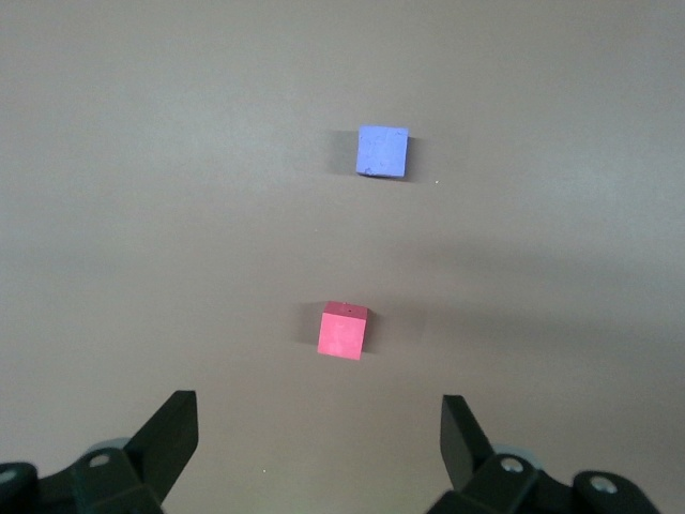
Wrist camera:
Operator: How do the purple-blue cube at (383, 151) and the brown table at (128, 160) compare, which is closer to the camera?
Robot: It looks like the purple-blue cube is nearer.
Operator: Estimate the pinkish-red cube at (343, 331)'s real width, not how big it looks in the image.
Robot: 0.061 m or so.
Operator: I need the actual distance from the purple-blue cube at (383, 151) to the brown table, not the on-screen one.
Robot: Around 0.375 m, point to point.
